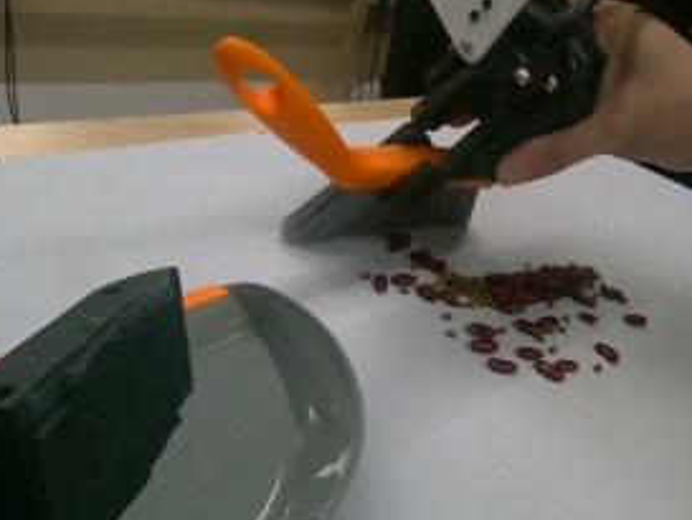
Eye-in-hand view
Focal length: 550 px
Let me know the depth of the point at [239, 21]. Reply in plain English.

Close to 5.1 ft.

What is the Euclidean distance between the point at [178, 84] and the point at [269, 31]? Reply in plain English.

Best guess: 1.0 ft.

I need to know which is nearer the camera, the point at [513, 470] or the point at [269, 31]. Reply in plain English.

The point at [513, 470] is closer to the camera.

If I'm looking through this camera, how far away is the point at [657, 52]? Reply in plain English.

I'd estimate 0.9 ft.

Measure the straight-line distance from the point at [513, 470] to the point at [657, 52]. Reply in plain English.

About 0.7 ft.

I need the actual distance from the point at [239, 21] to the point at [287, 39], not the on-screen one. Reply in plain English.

Around 0.5 ft.

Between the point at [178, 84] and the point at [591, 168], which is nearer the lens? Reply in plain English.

The point at [591, 168], it seems.

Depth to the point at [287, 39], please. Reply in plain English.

I'd say 5.5 ft.

